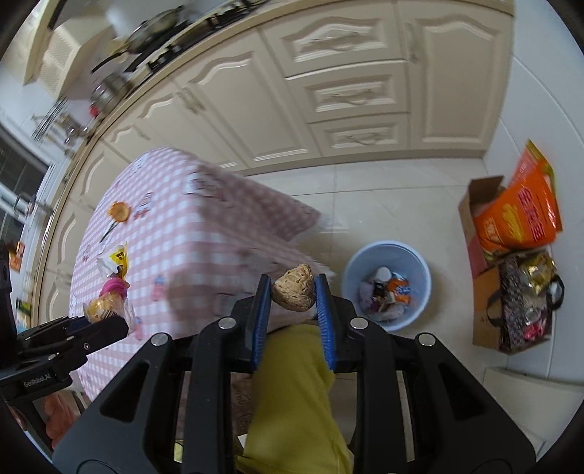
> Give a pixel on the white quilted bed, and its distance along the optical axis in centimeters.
not visible
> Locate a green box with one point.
not found
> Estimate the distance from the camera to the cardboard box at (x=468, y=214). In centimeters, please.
about 60.8 cm
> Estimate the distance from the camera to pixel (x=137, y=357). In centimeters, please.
about 5.2 cm
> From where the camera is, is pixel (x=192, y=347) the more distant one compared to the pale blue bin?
no
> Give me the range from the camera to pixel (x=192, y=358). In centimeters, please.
about 6.3 cm
